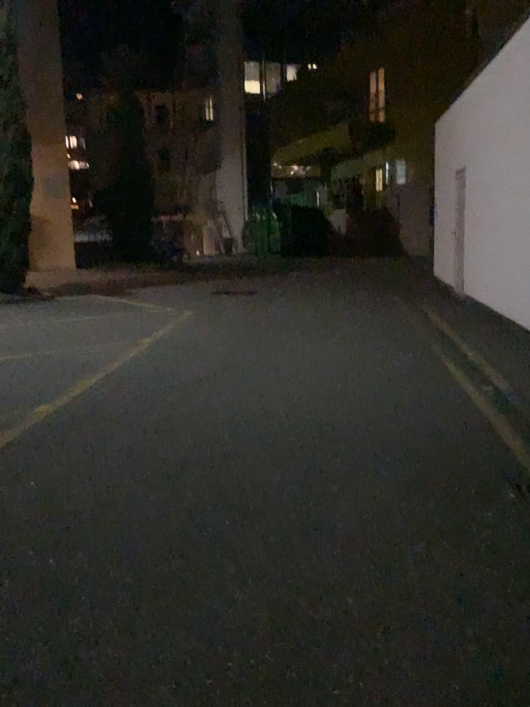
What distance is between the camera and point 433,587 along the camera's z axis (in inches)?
121

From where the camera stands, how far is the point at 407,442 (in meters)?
4.71

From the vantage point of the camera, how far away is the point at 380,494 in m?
4.01

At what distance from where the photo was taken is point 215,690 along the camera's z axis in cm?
240

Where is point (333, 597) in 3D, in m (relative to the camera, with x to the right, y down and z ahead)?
(0.26, 0.92, 2.98)

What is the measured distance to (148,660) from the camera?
2563 mm

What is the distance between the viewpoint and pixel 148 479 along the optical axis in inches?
166

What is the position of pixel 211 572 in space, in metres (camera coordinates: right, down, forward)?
(-0.22, 0.89, 3.20)

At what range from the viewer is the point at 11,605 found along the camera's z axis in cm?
293

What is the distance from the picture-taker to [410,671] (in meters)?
2.50

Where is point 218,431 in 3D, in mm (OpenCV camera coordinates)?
(-286, 486, 4887)

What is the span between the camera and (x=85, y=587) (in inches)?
121
